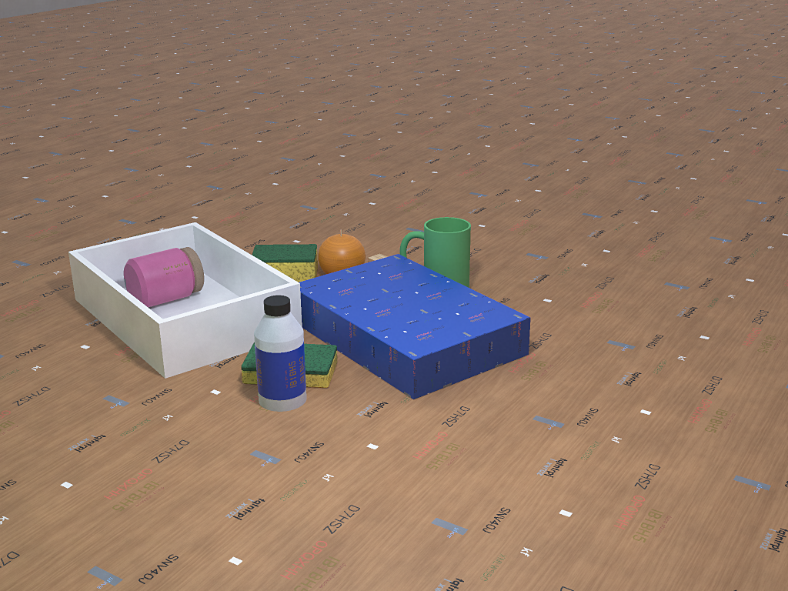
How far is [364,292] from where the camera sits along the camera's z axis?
134.2 cm

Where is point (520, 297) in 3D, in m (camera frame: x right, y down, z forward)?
(0.184, 0.003, 1.456)

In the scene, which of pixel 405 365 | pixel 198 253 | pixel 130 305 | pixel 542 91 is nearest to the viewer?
pixel 405 365

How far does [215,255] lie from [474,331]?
457mm

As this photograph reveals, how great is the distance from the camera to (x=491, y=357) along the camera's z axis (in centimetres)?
124.8

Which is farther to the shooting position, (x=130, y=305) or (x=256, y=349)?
(x=130, y=305)

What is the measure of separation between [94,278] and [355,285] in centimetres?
35.6

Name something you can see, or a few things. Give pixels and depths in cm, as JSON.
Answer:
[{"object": "sponge", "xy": [290, 259], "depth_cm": 149.3}, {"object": "jar", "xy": [164, 275], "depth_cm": 139.8}]

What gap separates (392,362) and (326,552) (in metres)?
0.32

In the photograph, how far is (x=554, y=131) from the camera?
230.0 cm

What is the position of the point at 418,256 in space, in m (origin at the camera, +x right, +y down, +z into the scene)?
(0.039, -0.062, 1.604)

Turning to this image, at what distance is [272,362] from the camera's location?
114.0cm

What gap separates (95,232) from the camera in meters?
1.71

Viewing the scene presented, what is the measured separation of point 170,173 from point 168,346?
87.2cm

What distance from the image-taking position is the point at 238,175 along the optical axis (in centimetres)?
200.8

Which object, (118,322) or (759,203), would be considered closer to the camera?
(118,322)

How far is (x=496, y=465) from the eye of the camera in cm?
106.0

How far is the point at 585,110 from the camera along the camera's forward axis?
2.48 meters
